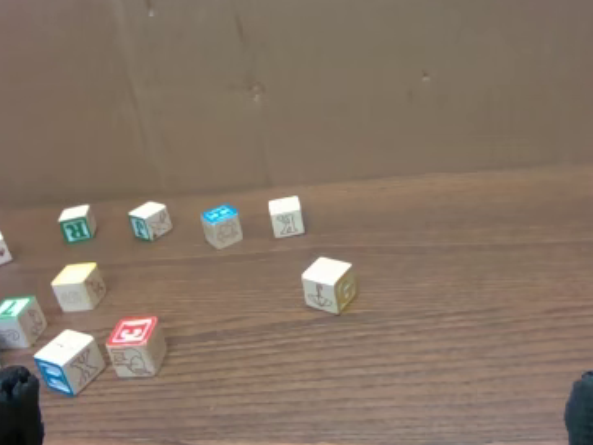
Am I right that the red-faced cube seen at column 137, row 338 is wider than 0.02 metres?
Yes

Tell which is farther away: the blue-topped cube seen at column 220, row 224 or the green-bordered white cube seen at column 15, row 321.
The blue-topped cube

